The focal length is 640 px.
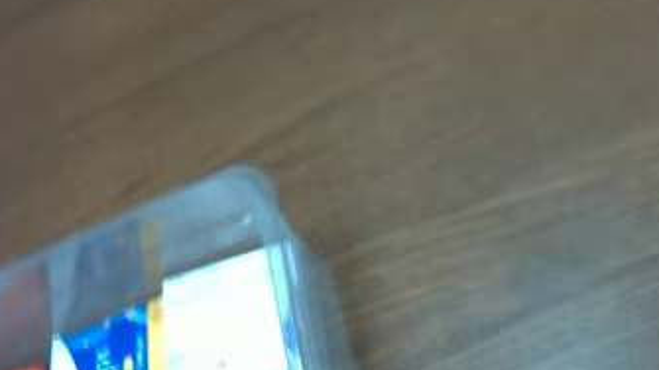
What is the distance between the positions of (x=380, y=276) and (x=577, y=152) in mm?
138

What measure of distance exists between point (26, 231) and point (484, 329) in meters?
0.365

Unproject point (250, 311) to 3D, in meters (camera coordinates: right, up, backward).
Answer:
(-0.041, -0.069, -0.353)

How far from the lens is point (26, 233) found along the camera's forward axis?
0.521m

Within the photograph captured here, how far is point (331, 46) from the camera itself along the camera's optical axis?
0.485 metres

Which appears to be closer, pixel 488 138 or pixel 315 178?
pixel 488 138

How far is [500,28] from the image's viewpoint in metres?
0.429

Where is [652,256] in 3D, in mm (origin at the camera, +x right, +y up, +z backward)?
(171, -38, -316)

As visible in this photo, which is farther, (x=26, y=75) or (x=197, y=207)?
(x=26, y=75)

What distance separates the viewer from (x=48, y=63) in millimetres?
616

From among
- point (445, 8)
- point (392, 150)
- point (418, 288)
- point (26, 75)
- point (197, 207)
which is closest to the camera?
point (197, 207)

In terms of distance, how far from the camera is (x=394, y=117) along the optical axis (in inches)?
16.94

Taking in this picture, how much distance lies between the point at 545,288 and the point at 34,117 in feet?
1.494

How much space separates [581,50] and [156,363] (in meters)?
0.319

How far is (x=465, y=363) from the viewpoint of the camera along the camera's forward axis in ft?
1.089

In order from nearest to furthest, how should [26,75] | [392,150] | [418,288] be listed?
[418,288] → [392,150] → [26,75]

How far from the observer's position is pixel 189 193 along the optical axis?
1.088ft

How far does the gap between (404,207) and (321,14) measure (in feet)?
0.618

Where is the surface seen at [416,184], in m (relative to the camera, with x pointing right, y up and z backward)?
(0.055, 0.000, -0.399)

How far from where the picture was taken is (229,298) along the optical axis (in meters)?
0.363

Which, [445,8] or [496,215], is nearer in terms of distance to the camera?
[496,215]

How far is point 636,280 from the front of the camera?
0.313m

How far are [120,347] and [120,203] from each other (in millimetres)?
136
